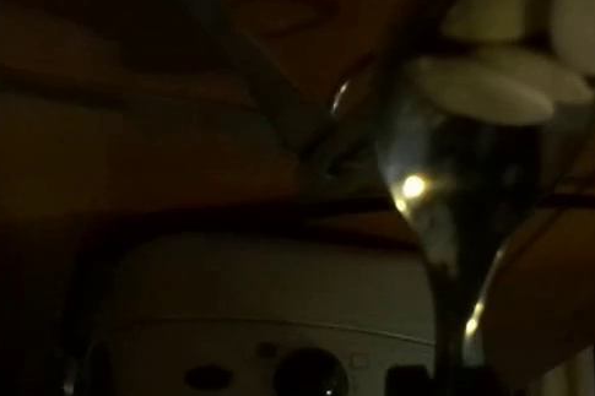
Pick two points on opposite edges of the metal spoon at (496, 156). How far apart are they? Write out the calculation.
Real span ≈ 3.2 cm
Edge pixels: (381, 175), (584, 142)
Span in the image = √((584 - 381)² + (175 - 142)²) = 206 px
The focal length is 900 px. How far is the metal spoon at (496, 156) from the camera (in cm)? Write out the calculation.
Depth = focal length × real span / span in the image = 900 × 3.2 / 206 = 14.0 cm
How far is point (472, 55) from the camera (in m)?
0.13
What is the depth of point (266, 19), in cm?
21.7
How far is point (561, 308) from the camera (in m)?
0.39
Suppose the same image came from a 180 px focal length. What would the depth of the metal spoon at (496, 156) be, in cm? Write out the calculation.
Depth = focal length × real span / span in the image = 180 × 3.2 / 206 = 2.8 cm
